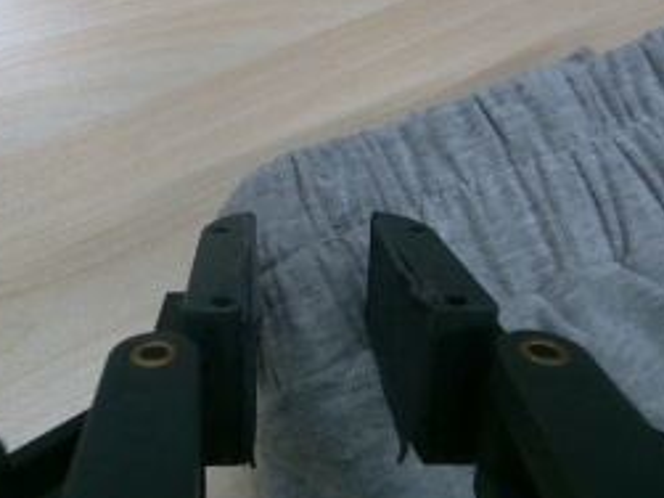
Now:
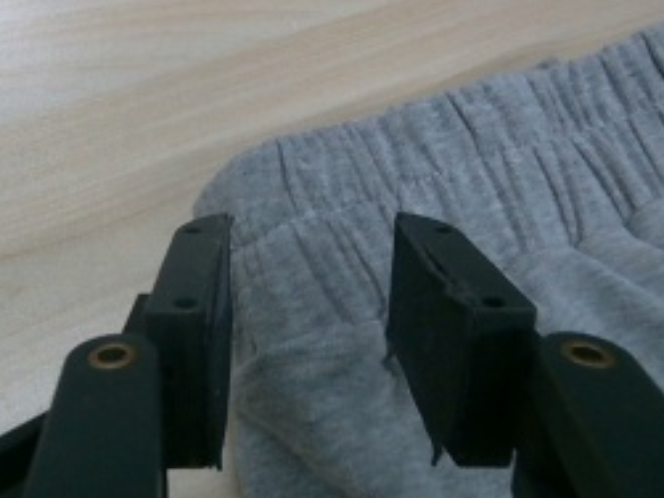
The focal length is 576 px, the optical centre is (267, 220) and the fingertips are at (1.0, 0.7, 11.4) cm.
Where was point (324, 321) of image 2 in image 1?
[350, 351]
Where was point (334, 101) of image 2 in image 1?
[351, 110]
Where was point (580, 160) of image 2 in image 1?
[625, 162]
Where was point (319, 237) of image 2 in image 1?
[341, 260]
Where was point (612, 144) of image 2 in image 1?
[660, 141]
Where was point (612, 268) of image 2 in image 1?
out of view
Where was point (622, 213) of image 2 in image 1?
out of view
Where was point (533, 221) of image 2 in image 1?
[571, 235]
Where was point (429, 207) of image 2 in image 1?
[455, 223]
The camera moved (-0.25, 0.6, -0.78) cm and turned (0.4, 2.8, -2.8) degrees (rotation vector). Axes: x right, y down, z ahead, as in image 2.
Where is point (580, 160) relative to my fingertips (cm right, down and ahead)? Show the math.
Match in image 1: (625, 162)
Lens distortion: small
With the camera's turn undone = (625, 162) rotated by (-0.4, -2.8, 2.8) degrees = (589, 184)
Parallax in y = 184 − 160 = 24 px
Pixels from centre = 184 − 220 = -36 px
Depth = (focal length × move down − pixels from centre × move ahead) ÷ parallax = (576 × 0.6 − (-36) × (-0.78)) ÷ 24 = (345.6 − 28.08) ÷ 24 = 317.52 ÷ 24 = 13.2 cm
Right of the camera = (x − centre x) × depth ÷ focal length = (580 − 267) × 13.2 ÷ 576 = 7.2 cm
Down from the camera = (y − centre y) × depth ÷ focal length = (160 − 220) × 13.2 ÷ 576 = -1.4 cm
From the fingertips = (right, down, depth) − fingertips = (7.2, -1.4, 13.2) − (1.0, 0.7, 11.4) = (6.2, -2.1, 1.8) cm
Would the fingertips close on that exact spot? no
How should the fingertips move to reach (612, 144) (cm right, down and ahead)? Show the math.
Match in image 1: (660, 141)
Lens distortion: small
With the camera's turn undone = (660, 141) rotated by (-0.4, -2.8, 2.8) degrees = (623, 165)
Parallax in y = 165 − 144 = 21 px
Pixels from centre = 165 − 220 = -55 px
Depth = (focal length × move down − pixels from centre × move ahead) ÷ parallax = (576 × 0.6 − (-55) × (-0.78)) ÷ 21 = (345.6 − 42.9) ÷ 21 = 302.7 ÷ 21 = 14.4 cm
Right of the camera = (x − centre x) × depth ÷ focal length = (612 − 267) × 14.4 ÷ 576 = 8.6 cm
Down from the camera = (y − centre y) × depth ÷ focal length = (144 − 220) × 14.4 ÷ 576 = -1.9 cm
From the fingertips = (right, down, depth) − fingertips = (8.6, -1.9, 14.4) − (1.0, 0.7, 11.4) = (7.6, -2.6, 3.0) cm
Would the fingertips close on that exact spot? no
